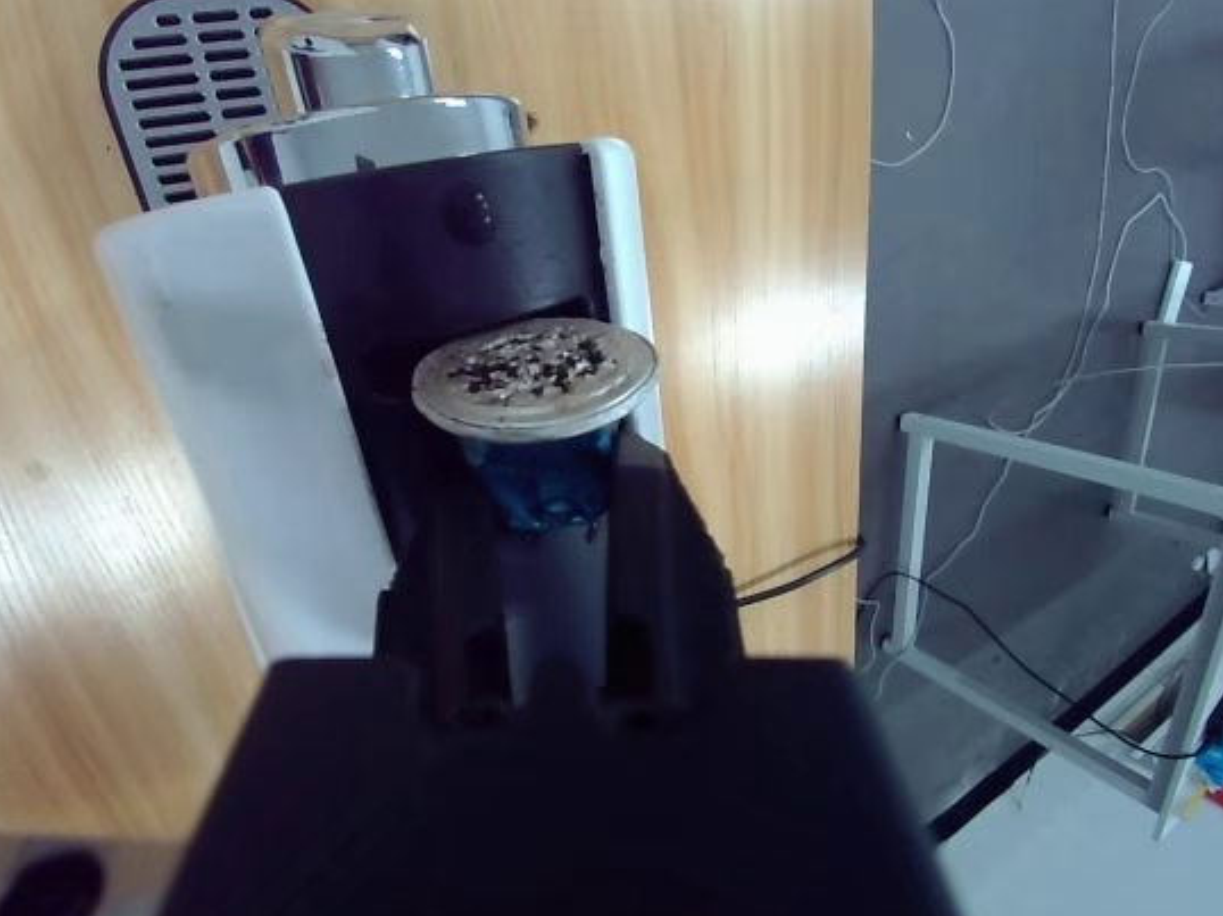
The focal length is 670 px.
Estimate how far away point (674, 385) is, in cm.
40.4
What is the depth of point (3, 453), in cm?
25.6
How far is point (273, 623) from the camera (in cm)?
12.7
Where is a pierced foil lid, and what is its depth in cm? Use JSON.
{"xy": [544, 378], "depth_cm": 9.7}
